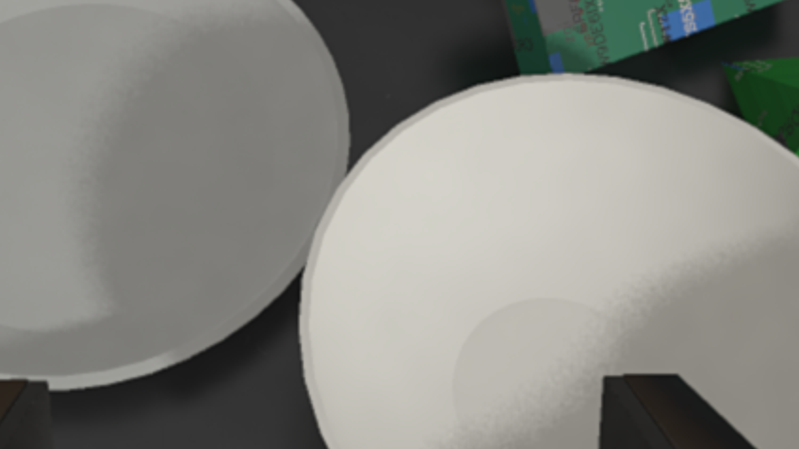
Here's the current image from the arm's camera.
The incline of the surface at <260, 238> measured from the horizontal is 26 deg.
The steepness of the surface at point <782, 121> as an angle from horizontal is 90 deg.
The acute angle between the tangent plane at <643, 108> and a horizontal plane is 77 deg.
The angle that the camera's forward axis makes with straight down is 30 deg.
